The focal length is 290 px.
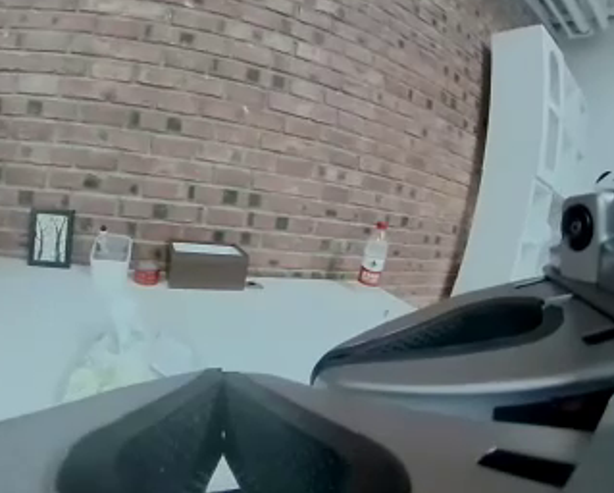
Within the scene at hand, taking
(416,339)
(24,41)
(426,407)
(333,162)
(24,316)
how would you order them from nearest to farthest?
(426,407)
(416,339)
(24,316)
(24,41)
(333,162)

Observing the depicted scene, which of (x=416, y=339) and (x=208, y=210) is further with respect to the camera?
(x=208, y=210)

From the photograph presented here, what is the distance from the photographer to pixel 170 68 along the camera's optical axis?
0.607 meters

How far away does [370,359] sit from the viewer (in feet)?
0.336

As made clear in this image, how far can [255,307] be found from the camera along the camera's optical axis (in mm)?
680

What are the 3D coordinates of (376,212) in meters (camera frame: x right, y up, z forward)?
(0.255, 0.121, 1.093)

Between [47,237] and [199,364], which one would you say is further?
[47,237]

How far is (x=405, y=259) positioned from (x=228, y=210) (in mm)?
794

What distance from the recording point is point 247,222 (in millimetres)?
835

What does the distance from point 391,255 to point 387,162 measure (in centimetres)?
36.3

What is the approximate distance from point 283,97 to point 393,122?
451 mm

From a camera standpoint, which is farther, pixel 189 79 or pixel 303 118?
pixel 303 118

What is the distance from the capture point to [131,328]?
0.322 metres

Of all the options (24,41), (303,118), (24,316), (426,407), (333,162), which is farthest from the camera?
(333,162)

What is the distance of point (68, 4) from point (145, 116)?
374 mm

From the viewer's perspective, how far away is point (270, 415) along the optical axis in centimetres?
7.8

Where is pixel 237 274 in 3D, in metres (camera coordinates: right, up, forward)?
(-0.172, -0.073, 0.722)

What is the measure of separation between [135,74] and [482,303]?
31.46 inches

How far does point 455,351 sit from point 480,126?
161.8 centimetres

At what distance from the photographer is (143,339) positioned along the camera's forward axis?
1.061ft

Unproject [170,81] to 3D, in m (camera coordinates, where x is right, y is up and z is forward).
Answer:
(-0.328, 0.427, 0.617)

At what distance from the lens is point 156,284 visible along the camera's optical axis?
0.643 m

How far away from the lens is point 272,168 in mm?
831
